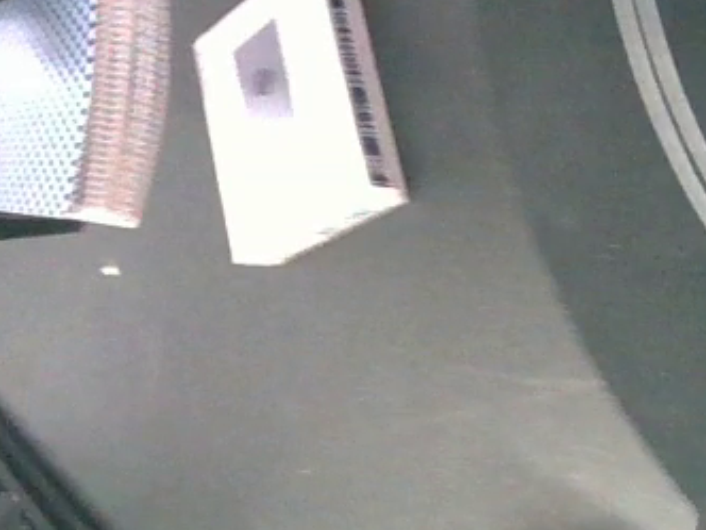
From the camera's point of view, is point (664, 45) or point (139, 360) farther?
point (139, 360)

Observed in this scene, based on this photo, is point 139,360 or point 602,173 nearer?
point 602,173

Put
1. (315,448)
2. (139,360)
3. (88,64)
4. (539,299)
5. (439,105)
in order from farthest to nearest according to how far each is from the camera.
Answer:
(139,360), (315,448), (439,105), (539,299), (88,64)

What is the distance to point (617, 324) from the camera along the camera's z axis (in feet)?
0.699

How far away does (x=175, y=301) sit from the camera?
1.159ft

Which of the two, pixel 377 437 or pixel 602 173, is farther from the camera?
pixel 377 437

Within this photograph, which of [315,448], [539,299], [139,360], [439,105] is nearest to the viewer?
[539,299]

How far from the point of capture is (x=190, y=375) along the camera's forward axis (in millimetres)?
345

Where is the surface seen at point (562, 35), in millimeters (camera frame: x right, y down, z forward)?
(57, -62, 225)

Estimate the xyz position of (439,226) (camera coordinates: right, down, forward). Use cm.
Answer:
(2.6, -1.2, 25.5)

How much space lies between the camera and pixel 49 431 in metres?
0.434

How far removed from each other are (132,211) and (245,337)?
118 millimetres

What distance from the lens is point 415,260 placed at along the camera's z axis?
261mm

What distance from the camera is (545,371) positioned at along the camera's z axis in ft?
0.752

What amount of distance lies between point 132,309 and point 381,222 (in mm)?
156

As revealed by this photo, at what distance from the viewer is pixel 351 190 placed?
0.846 ft

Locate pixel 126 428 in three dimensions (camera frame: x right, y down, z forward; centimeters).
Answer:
(-10.4, 7.5, 38.0)

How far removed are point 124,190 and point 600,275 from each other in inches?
4.86

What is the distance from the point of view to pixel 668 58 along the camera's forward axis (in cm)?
20.4

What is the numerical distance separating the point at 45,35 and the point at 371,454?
160mm

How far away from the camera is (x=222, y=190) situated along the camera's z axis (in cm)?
33.1

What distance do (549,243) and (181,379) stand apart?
0.183 m

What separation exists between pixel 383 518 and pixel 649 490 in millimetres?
92
